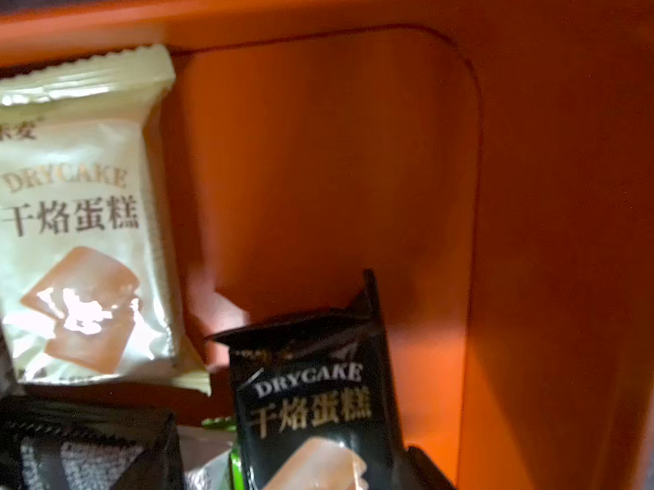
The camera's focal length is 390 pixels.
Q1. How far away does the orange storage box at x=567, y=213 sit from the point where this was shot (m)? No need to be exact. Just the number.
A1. 0.08

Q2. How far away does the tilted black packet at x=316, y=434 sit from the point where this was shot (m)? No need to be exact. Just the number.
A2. 0.10

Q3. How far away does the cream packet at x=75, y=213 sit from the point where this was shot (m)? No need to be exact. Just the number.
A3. 0.08

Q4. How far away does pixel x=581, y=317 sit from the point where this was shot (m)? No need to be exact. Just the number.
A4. 0.07

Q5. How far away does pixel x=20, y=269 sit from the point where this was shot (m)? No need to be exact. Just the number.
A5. 0.08

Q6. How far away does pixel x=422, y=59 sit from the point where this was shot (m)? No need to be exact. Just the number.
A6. 0.10

